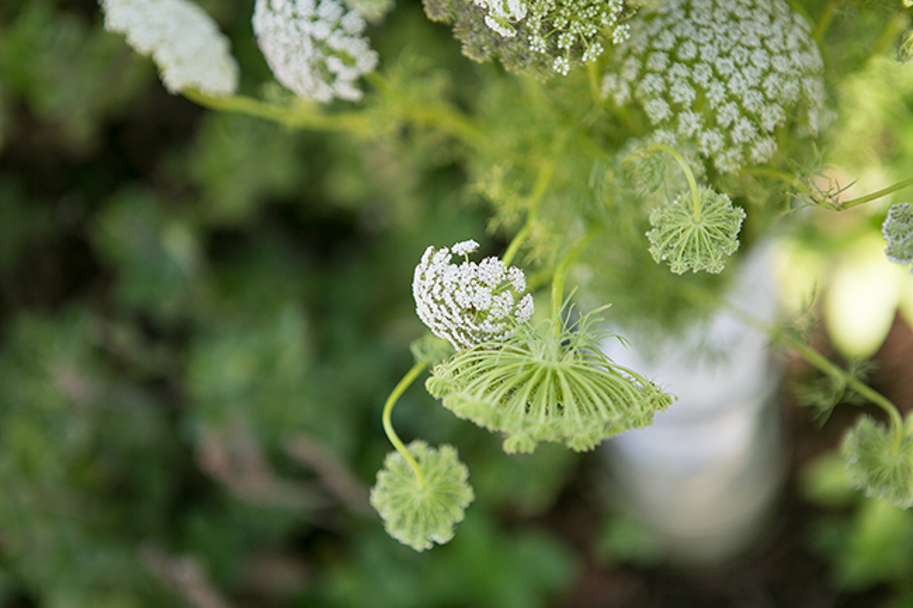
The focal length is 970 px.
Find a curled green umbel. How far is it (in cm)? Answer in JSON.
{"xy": [547, 389], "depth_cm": 27.2}
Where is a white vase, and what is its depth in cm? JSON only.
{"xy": [708, 431], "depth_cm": 58.2}
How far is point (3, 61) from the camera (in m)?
0.53
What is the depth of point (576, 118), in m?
0.36
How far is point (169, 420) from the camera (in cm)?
65.9
